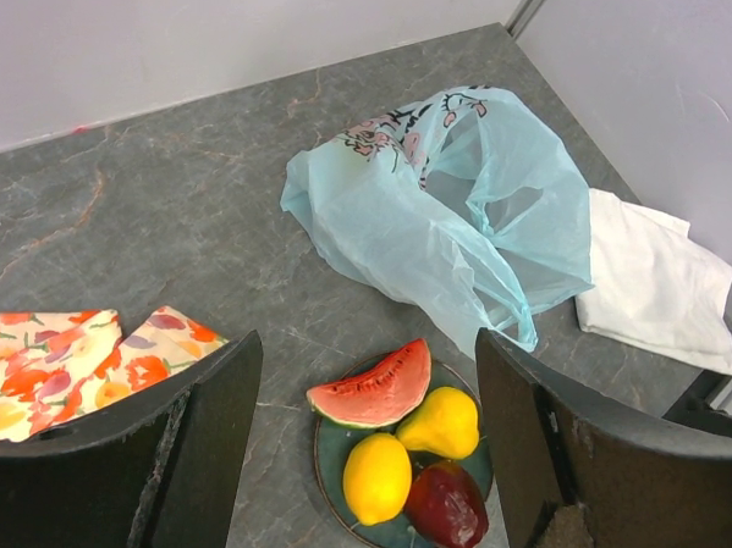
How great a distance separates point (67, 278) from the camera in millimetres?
500

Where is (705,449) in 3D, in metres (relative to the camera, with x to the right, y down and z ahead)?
(0.043, 0.022, 0.059)

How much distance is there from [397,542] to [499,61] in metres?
0.790

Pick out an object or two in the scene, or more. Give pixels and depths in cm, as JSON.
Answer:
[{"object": "plate", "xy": [329, 441], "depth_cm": 49.8}, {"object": "lemon", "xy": [376, 476], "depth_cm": 45.6}, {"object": "dark red fruit", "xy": [449, 505], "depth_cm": 45.4}, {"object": "watermelon slice", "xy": [370, 387], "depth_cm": 50.6}]

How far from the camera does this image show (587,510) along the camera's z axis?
0.072 m

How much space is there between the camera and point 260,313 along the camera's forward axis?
1.807 feet

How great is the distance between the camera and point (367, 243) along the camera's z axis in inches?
18.38

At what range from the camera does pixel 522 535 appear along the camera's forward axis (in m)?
0.103

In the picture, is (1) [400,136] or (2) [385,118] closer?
(1) [400,136]

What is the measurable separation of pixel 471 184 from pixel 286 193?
0.281 metres

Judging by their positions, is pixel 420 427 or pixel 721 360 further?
pixel 721 360

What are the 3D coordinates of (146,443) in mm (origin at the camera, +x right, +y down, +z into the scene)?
(-35, 27, 75)

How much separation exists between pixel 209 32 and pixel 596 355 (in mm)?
661

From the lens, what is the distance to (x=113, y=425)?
0.079m

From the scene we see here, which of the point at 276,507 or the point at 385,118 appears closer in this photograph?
the point at 276,507

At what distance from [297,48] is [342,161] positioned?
22.7 cm

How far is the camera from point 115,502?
0.066 metres

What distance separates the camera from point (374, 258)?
46.6 centimetres
